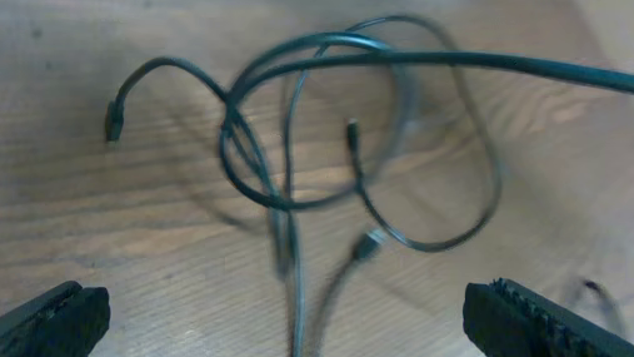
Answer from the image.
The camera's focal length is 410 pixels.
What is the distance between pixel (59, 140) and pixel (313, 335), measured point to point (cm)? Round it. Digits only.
22
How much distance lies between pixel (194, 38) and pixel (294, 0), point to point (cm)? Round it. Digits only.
12
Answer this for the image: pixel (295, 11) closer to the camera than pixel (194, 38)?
no
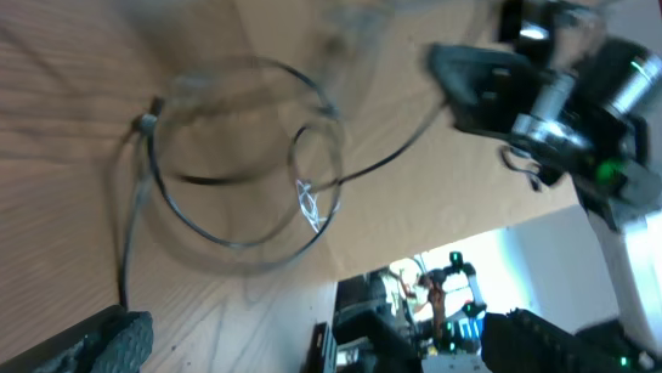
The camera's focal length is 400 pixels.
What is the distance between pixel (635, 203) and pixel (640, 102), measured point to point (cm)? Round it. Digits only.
9
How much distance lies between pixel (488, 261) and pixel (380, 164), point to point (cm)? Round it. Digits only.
309
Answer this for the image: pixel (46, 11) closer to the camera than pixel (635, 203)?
yes
